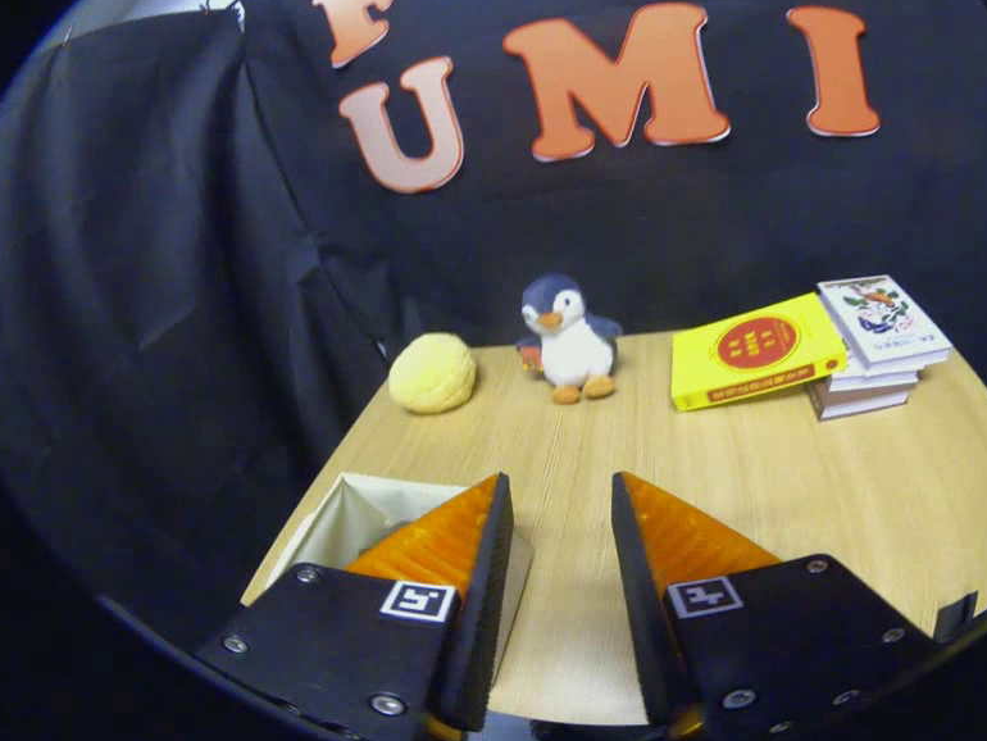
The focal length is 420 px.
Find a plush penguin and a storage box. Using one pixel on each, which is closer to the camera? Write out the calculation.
Plush penguin: pixel (567, 337), depth ≈ 66.7 cm
Storage box: pixel (353, 516), depth ≈ 39.4 cm
Comparison: 39.4 < 66.7
Closer to the camera: storage box
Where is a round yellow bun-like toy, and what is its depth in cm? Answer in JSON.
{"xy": [432, 371], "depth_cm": 69.2}
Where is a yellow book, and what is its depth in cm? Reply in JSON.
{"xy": [756, 351], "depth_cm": 57.1}
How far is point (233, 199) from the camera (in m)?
0.811
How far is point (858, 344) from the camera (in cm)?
48.9
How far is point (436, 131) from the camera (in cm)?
76.0
